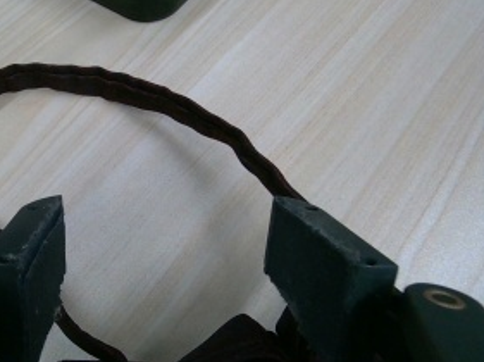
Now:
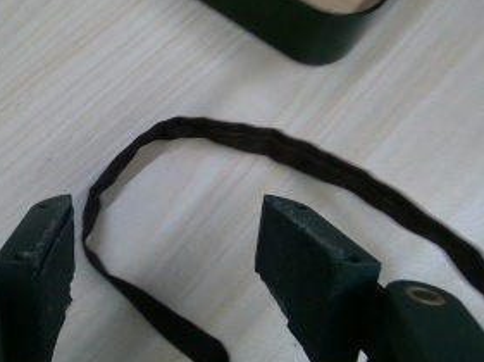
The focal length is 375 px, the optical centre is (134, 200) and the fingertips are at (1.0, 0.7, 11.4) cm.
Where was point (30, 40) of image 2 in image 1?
out of view
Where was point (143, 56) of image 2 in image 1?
[1, 27]
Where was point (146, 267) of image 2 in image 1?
out of view
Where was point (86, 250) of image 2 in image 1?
out of view
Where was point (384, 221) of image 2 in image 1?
[201, 139]
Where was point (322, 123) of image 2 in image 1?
[153, 65]
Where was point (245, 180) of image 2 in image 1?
[80, 117]
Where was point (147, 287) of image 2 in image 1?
out of view
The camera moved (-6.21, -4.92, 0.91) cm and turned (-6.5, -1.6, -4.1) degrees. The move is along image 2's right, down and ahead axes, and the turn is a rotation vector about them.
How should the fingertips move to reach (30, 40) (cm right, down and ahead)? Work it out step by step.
In image 1: out of view, so can't triangulate
Depth ~ 18.7 cm
Right of the camera = (x - centre x) * depth / focal length = (30 - 134) * 18.7 / 375 = -5.2 cm
Down from the camera = (y - centre y) * depth / focal length = (40 - 200) * 18.7 / 375 = -8.0 cm
Offset = (right, down, depth) - fingertips = (-5.2, -8.0, 18.7) - (1.0, 0.7, 11.4) = (-6.2, -8.7, 7.3) cm
Between the fingers? no
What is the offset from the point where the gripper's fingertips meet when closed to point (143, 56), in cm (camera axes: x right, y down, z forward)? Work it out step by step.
In image 1: (1, 27)
Lens distortion: small
Without the rotation = (1, 27) rotated by (6.5, 1.6, 4.1) degrees = (20, -35)
Disparity in x = 20 - 143 = -123 px
Pixels from centre = 20 - 134 = -114 px
Depth = (focal length * move right - pixels from centre * move ahead) / disparity = (375 * (-6.21) - (-114) * 0.91) / (-123) = (-2328.75 - (-103.74)) / (-123) = -2225.01 / (-123) = 18.1 cm
Right of the camera = (x - centre x) * depth / focal length = (143 - 134) * 18.1 / 375 = 0.4 cm
Down from the camera = (y - centre y) * depth / focal length = (56 - 200) * 18.1 / 375 = -7.0 cm
Offset = (right, down, depth) - fingertips = (0.4, -7.0, 18.1) - (1.0, 0.7, 11.4) = (-0.6, -7.7, 6.7) cm
Between the fingers? no
